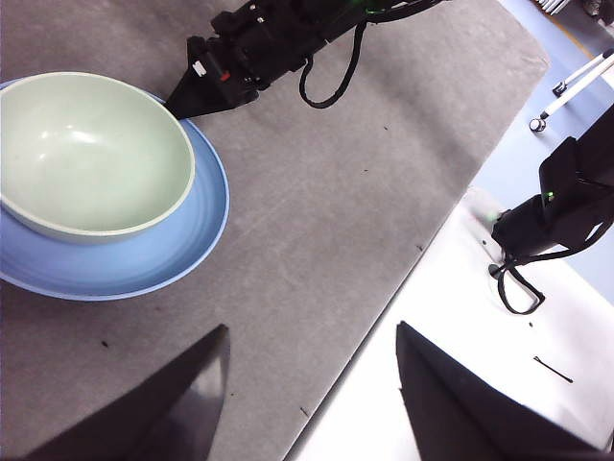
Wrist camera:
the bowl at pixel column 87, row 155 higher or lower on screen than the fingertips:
higher
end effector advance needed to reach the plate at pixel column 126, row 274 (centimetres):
17
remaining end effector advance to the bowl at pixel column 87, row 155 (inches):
9
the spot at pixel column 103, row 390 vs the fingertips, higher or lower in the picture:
lower
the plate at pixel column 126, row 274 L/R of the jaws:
left
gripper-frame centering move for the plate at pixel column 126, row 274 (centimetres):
left: 13 and down: 6
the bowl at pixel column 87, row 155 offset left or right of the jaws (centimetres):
left: 17
